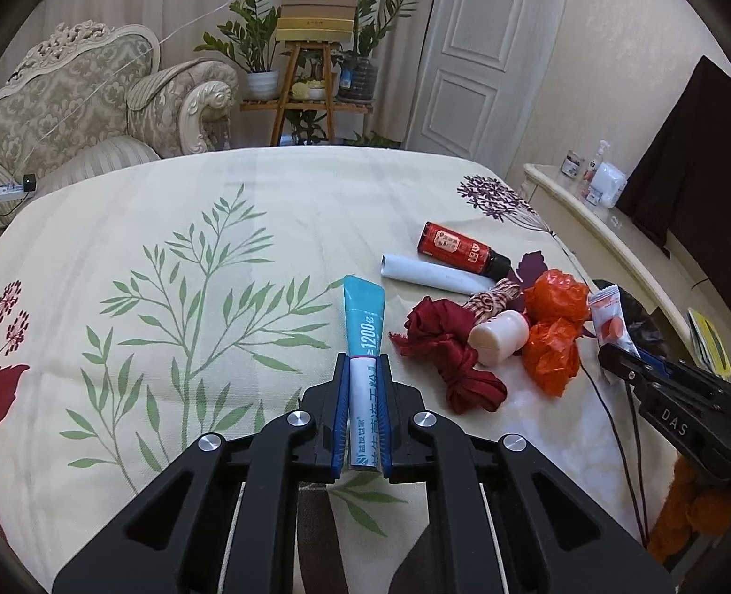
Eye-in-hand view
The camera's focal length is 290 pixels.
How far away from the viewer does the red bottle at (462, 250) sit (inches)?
It's roughly 7.8 in from the lens.

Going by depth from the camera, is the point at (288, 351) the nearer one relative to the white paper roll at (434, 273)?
yes

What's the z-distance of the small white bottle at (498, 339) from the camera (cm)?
Looks like 14.3 cm.

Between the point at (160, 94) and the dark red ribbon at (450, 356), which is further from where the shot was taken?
That would be the point at (160, 94).

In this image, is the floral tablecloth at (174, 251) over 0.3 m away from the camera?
no

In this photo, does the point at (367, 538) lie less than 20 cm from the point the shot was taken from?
yes

